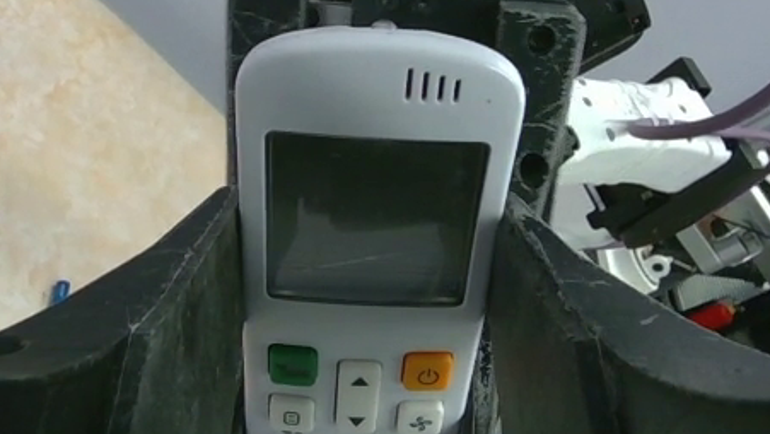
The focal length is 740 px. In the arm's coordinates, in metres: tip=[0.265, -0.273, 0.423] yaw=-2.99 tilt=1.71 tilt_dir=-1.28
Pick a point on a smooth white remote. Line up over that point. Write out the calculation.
Smooth white remote: at (379, 110)
Where the gripper would land: below the image
Offset right in the image ≈ -0.022 m
Offset up in the image ≈ -0.009 m, after correcting for the viewing angle (in raw pixels, the point is above the landing spot)
Image right, in the arm's axes = (cos(yaw), sin(yaw)) = (cos(-2.99), sin(-2.99)) = (-0.989, -0.151)
Image up, in the arm's axes = (-sin(yaw), cos(yaw)) = (0.151, -0.989)
Move = offset right · image right + offset up · image up = -0.022 · (-0.989, -0.151) + (-0.009) · (0.151, -0.989) = (0.020, 0.012) m
New position = tip + move = (0.265, -0.273) + (0.020, 0.012) = (0.285, -0.261) m
Distance to move = √(0.020² + 0.012²) = 0.023 m
Lined up before the move (within 0.02 m)? 0.023 ≥ 0.02, so no
